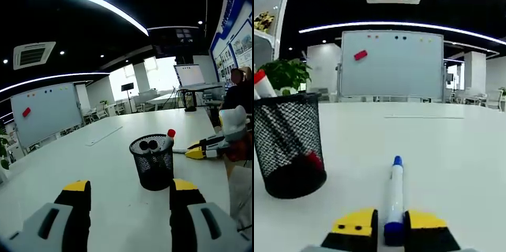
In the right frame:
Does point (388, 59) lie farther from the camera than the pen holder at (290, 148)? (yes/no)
yes
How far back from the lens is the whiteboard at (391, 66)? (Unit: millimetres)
1329mm
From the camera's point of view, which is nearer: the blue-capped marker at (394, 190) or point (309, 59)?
the blue-capped marker at (394, 190)
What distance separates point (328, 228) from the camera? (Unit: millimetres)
108mm
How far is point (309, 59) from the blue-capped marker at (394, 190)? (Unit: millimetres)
5750mm
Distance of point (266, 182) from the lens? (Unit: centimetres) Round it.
14cm
